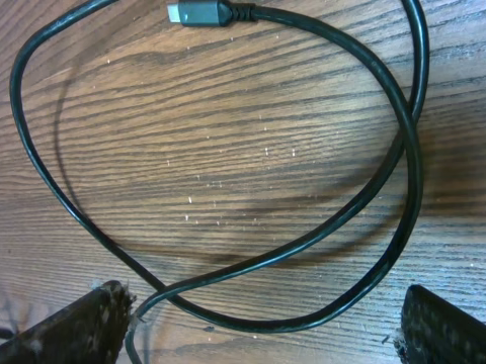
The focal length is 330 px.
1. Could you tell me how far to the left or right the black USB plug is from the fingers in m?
The left-right offset of the black USB plug with respect to the end effector is 0.022 m to the left.
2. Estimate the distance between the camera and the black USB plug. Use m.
In this image, the depth of the black USB plug is roughly 0.136 m.
